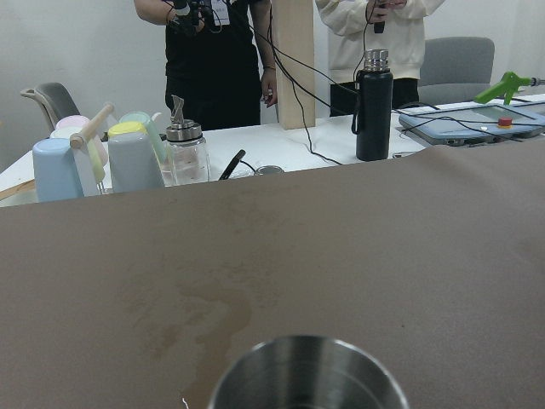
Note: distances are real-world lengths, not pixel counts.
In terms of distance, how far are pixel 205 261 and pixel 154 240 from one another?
0.073 metres

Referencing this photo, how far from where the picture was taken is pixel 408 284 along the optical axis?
0.317 meters

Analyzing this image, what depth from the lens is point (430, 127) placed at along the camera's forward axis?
3.175 feet

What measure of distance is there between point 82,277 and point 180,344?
0.452ft

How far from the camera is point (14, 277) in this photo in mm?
360

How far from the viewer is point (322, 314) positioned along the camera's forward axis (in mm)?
291

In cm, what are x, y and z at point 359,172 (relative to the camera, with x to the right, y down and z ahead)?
(11.8, -4.7, 53.9)

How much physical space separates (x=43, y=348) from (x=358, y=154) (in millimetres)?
736

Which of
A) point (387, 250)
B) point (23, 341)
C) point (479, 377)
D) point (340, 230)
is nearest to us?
point (479, 377)

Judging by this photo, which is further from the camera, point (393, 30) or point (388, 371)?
point (393, 30)

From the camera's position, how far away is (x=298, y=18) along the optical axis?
1.028 metres

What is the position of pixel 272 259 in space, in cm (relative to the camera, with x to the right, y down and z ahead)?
(0.0, 4.8, 36.1)

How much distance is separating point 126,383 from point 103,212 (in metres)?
0.273

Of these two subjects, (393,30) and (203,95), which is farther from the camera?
(203,95)

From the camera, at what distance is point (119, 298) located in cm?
32.3

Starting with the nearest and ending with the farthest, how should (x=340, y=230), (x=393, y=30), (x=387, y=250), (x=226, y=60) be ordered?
(x=387, y=250)
(x=340, y=230)
(x=393, y=30)
(x=226, y=60)

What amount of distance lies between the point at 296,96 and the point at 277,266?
810 mm

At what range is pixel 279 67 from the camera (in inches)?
42.79

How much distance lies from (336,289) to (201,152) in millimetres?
342

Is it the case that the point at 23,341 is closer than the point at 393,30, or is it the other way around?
the point at 23,341

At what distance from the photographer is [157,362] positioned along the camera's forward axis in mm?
260

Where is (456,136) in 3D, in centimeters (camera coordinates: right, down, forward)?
(42.0, -16.0, 90.5)

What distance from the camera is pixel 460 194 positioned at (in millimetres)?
457
